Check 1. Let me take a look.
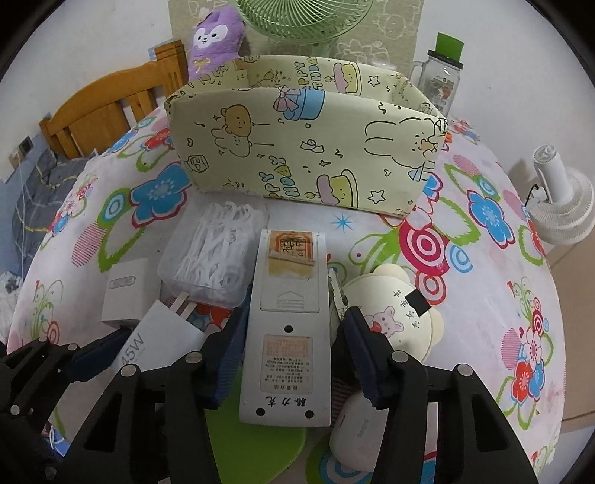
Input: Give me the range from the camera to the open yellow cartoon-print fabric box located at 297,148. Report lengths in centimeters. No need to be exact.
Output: 14 cm
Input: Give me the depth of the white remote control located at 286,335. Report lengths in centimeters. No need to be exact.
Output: 11 cm
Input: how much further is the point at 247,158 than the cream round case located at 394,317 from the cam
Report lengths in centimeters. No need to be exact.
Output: 2 cm
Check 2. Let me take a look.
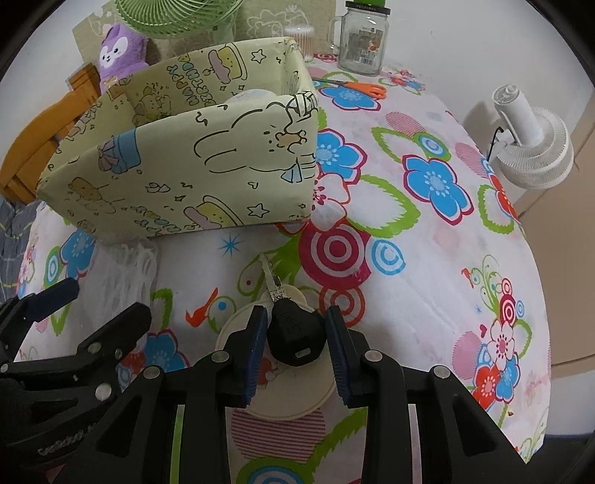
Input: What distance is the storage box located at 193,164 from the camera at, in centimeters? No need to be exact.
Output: 10 cm
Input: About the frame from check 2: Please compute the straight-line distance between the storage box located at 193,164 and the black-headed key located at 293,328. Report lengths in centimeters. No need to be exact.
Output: 10 cm
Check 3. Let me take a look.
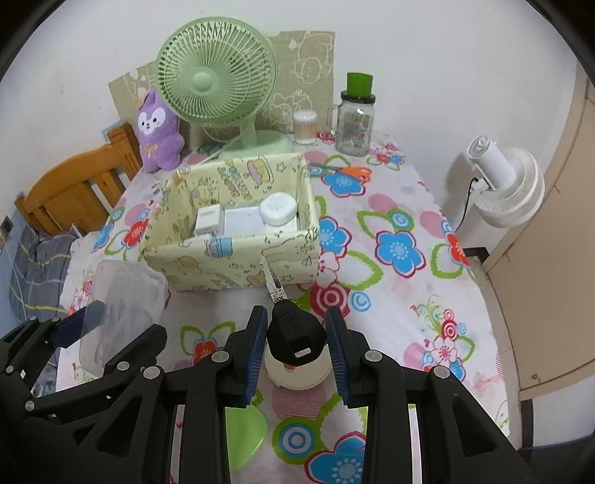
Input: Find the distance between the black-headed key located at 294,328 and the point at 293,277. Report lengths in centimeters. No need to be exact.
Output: 15 cm
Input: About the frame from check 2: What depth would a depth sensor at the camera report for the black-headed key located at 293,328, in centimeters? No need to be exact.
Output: 12 cm
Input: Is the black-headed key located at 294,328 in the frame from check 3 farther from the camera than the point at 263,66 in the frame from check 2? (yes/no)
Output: no
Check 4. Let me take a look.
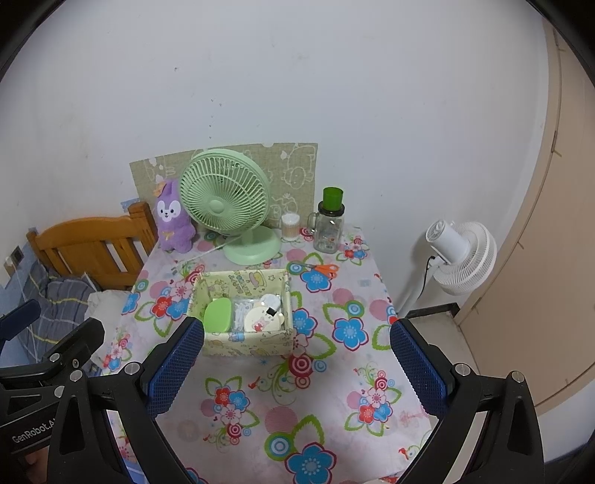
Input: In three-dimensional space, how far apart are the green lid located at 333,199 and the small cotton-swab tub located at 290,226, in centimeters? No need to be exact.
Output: 17 cm
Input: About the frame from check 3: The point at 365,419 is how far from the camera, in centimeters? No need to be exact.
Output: 19 cm
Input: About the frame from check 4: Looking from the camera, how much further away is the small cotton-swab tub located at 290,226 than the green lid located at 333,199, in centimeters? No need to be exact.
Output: 11 cm
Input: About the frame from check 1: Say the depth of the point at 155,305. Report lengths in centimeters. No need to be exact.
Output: 11 cm
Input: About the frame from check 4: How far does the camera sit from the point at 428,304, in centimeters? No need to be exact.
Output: 124 cm
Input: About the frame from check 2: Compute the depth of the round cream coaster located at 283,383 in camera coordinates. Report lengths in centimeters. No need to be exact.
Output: 11 cm
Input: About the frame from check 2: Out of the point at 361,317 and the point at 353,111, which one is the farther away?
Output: the point at 353,111
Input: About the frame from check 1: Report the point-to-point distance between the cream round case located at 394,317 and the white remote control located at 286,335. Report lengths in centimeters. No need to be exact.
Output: 7 cm
